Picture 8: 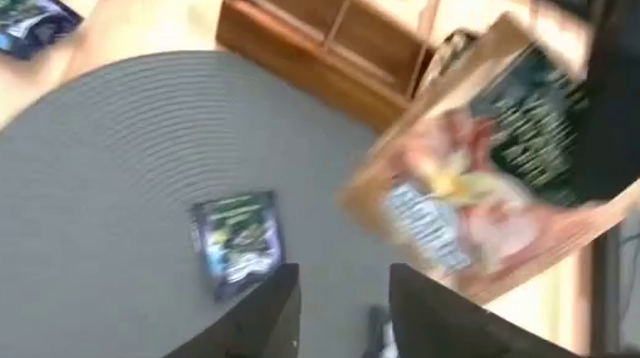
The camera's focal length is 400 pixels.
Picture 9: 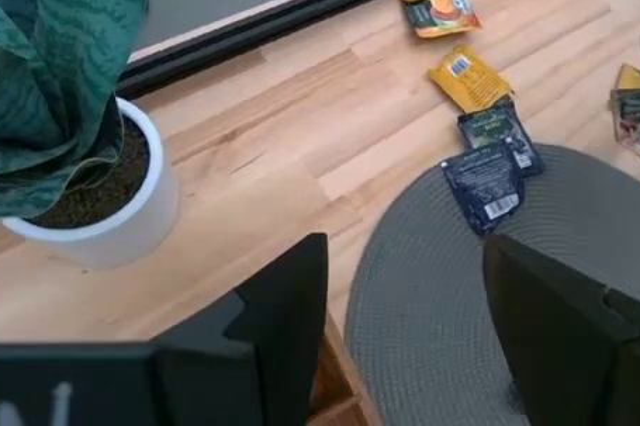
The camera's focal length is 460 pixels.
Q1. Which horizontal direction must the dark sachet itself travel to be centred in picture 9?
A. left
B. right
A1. A

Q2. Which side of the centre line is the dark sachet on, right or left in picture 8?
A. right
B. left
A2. B

